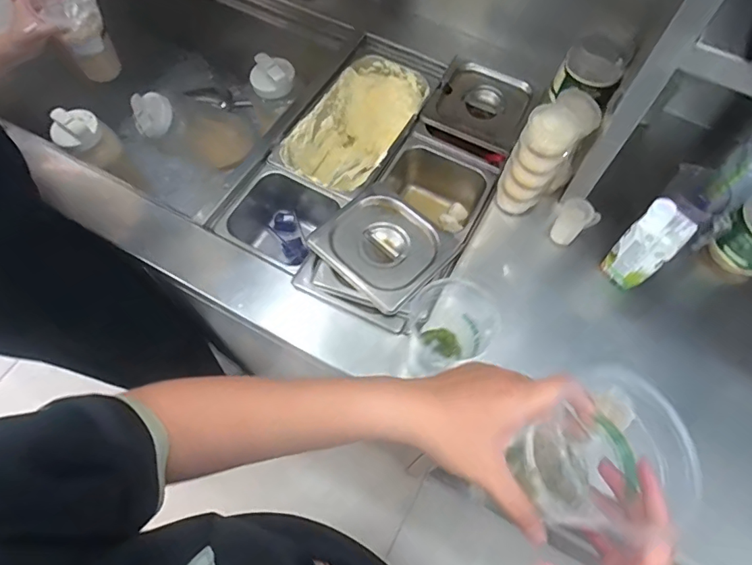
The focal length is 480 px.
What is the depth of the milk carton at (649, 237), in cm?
64.5
